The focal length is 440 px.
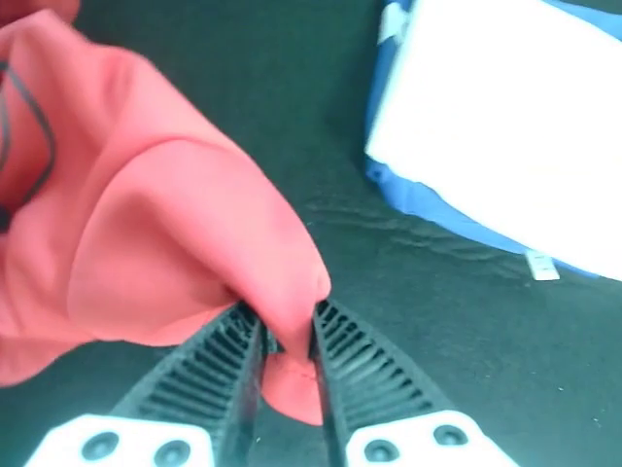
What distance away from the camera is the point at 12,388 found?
0.685 feet

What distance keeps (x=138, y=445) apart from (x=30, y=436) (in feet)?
0.606

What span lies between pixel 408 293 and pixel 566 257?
8.6cm

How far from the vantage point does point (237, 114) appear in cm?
24.8

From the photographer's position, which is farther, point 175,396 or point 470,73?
point 470,73

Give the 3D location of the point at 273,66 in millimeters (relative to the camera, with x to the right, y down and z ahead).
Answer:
(-30, -97, 256)

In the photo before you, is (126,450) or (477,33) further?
(477,33)

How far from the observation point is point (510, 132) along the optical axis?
238 millimetres

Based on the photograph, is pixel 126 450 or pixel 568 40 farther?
pixel 568 40

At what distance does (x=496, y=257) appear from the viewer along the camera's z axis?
0.884ft

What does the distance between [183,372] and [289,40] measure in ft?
0.721

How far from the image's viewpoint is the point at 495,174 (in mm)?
232

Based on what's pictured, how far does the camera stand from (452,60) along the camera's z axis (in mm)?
238

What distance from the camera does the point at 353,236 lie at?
25.2cm

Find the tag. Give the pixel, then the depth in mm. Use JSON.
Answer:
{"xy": [541, 266], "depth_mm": 273}

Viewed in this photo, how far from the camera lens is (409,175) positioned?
22.2 cm

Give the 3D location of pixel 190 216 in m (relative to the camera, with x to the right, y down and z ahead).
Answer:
(-0.037, -0.005, 0.121)

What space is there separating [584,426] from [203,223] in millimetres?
269
